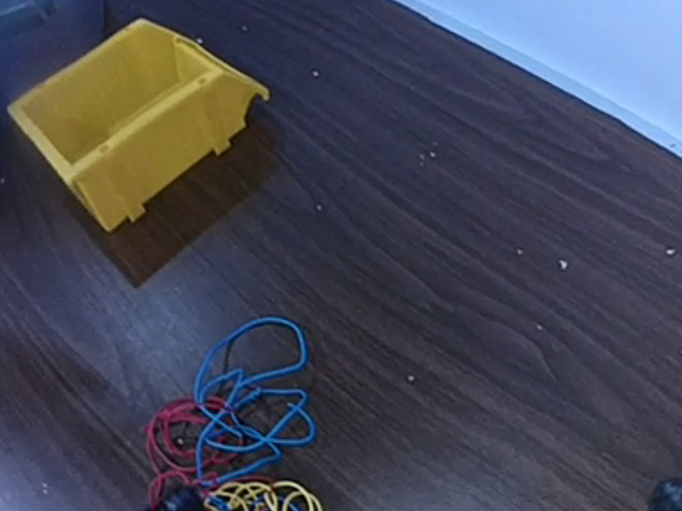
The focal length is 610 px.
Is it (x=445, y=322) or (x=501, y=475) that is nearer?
(x=501, y=475)

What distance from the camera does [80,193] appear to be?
41.3 centimetres

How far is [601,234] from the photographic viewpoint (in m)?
0.419

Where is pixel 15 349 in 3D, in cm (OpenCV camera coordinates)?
(-23.9, 7.2, 40.3)

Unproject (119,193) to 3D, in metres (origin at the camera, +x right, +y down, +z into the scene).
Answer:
(-0.164, -0.043, 0.432)

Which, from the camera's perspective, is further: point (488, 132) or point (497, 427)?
point (488, 132)

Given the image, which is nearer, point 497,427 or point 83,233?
point 497,427

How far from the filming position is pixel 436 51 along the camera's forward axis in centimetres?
54.6

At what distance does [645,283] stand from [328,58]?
0.343 metres

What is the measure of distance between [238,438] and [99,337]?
0.126 m

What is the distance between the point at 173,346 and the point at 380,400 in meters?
0.142

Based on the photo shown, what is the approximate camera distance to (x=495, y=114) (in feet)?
1.621

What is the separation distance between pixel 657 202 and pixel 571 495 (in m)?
0.242

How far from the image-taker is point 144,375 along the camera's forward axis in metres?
0.388

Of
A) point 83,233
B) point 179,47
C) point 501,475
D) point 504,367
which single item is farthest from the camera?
point 179,47

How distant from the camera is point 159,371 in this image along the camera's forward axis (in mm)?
388

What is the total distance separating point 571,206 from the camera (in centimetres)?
43.5

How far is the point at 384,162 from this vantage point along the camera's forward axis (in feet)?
1.551

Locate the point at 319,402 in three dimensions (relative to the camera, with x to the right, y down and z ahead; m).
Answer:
(-0.014, 0.090, 0.370)

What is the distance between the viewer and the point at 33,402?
0.380 m

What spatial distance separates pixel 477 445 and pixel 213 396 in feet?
0.540

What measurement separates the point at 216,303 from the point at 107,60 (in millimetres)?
229

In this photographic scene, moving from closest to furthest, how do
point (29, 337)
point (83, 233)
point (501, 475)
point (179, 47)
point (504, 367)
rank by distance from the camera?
point (501, 475)
point (504, 367)
point (29, 337)
point (83, 233)
point (179, 47)
